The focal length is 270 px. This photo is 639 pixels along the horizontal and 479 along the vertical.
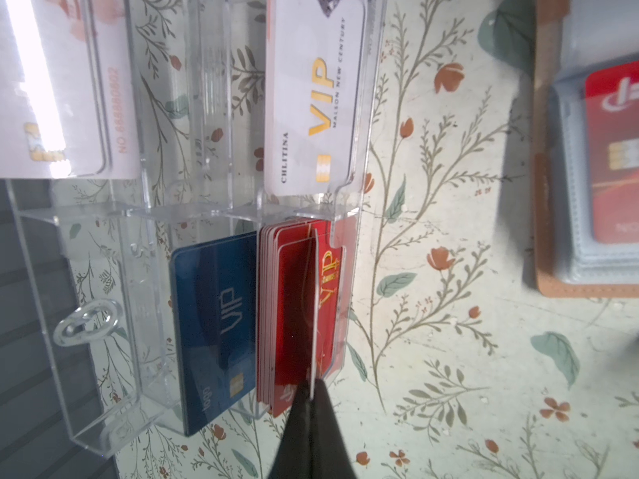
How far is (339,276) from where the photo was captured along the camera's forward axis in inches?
5.69

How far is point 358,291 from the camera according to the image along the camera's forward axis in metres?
0.16

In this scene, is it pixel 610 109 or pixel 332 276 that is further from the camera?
pixel 332 276

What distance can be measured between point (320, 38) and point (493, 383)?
17.4cm

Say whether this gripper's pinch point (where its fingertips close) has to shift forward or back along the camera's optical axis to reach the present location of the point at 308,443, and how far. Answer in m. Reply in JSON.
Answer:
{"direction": "back", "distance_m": 0.028}

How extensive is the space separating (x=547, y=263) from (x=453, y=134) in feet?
0.21

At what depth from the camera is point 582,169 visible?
9.5 centimetres

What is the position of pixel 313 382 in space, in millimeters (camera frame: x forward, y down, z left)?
(89, 44, 2)

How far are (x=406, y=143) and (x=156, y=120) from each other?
0.17 m

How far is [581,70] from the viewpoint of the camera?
93mm

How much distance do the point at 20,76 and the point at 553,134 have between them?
0.602 feet

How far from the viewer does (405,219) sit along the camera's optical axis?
140mm

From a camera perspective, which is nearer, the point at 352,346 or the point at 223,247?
the point at 223,247

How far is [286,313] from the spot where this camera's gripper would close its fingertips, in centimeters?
3.5

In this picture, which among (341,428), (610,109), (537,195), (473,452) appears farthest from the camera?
(341,428)

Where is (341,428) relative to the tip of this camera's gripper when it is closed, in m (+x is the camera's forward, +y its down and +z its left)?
(0.094, 0.072, -0.019)

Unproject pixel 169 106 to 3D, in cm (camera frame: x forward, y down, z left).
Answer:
(17.6, -8.3, 10.0)

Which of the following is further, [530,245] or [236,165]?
[236,165]

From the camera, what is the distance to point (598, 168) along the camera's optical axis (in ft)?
0.31

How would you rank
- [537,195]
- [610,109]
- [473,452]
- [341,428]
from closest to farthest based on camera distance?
1. [610,109]
2. [537,195]
3. [473,452]
4. [341,428]

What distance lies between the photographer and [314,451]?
2.52 inches

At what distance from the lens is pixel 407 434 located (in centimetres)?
17.0

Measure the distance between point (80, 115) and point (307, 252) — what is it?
0.312 ft

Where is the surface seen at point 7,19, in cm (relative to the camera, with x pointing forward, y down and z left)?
(7.7, -6.1, 9.2)

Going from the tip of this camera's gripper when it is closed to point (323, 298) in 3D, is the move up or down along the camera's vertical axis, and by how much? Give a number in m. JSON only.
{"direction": "up", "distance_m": 0.022}

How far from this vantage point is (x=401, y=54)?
0.12m

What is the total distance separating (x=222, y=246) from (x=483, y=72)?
0.427 feet
